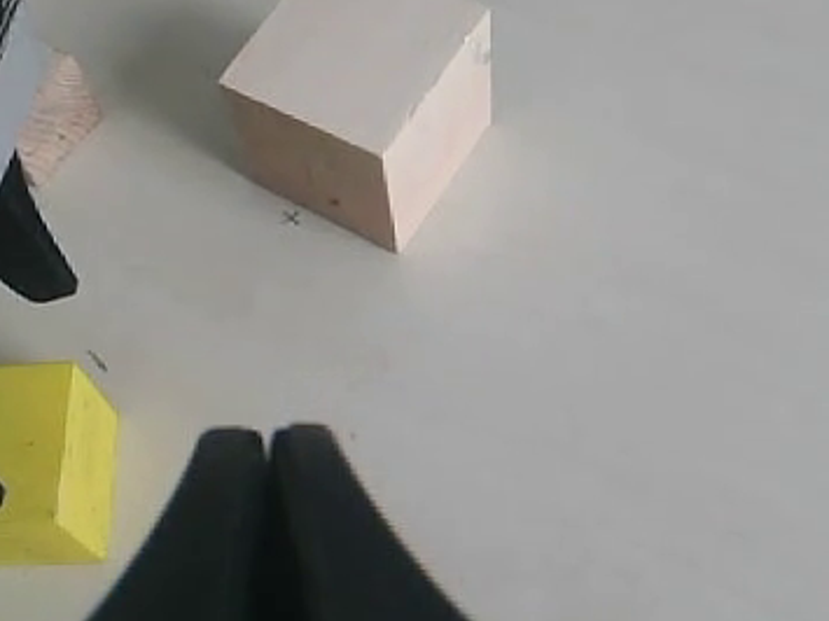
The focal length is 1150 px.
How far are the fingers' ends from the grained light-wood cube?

435 millimeters.

